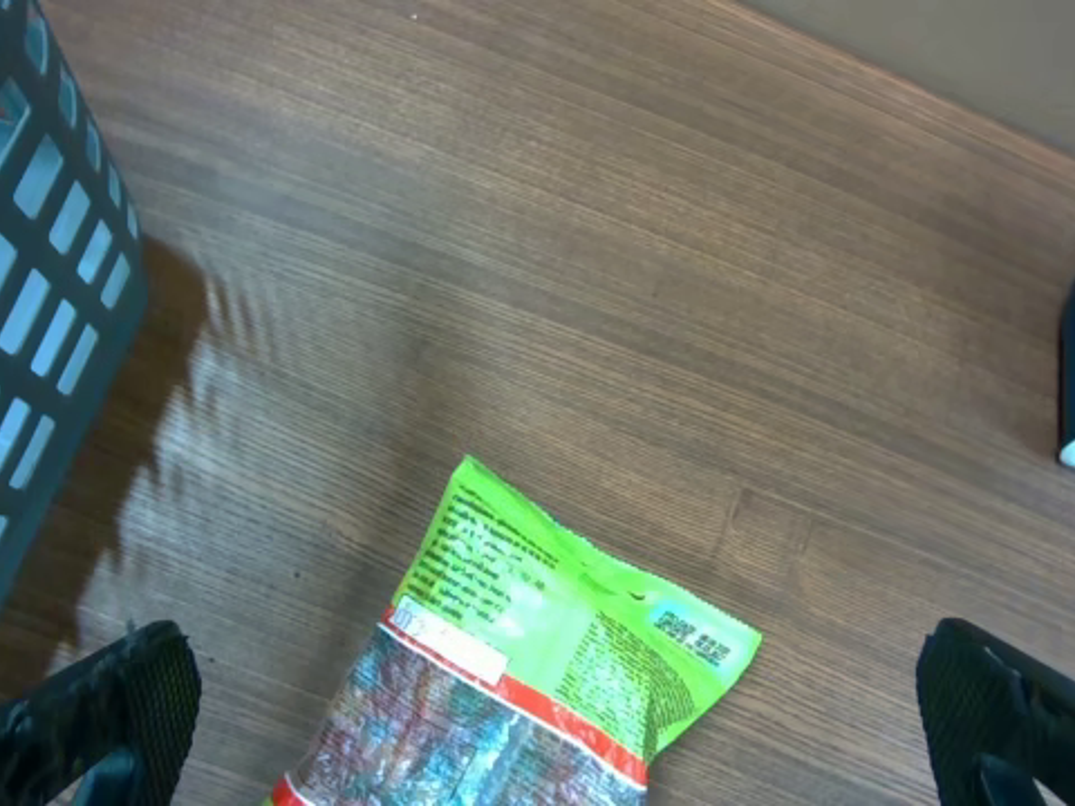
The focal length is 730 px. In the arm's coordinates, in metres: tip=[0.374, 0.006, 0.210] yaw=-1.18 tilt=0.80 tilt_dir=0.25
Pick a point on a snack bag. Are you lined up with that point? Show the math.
Snack bag: at (547, 661)
Spot straight below the gripper: (483, 657)
Error right in the image ≈ 0.024 m
Error up in the image ≈ -0.001 m
Image right, in the arm's axes = (cos(yaw), sin(yaw)) = (cos(-1.18), sin(-1.18)) = (0.381, -0.925)
Image up, in the arm's axes = (-sin(yaw), cos(yaw)) = (0.925, 0.381)
Move = error right · image right + error up · image up = 0.024 · (0.381, -0.925) + (-0.001) · (0.925, 0.381) = (0.008, -0.023) m
Target = tip + move = (0.374, 0.006) + (0.008, -0.023) = (0.382, -0.017) m
Length of the move = √(0.008² + (-0.023)²) = 0.024 m
Lined up (within 0.02 m)? 0.024 ≥ 0.02, so no
